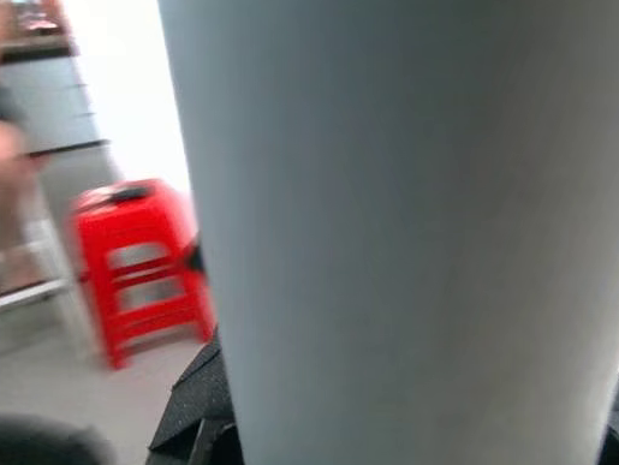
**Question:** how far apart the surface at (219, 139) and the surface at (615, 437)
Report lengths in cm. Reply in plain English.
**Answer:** The distance from the surface at (219, 139) to the surface at (615, 437) is 6.2 cm.

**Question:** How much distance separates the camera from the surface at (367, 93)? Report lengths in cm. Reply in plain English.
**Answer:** The distance between the lens and the surface at (367, 93) is 3.9 cm.

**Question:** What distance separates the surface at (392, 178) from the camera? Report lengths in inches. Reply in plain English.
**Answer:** The surface at (392, 178) has a depth from the camera of 1.6 in.

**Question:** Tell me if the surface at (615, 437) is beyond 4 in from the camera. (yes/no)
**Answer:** no

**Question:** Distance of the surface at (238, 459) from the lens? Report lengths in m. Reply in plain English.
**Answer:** The surface at (238, 459) lies at roughly 0.066 m from the camera.

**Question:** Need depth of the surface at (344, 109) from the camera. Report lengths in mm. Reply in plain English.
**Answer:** The surface at (344, 109) sits 40 mm from the camera.

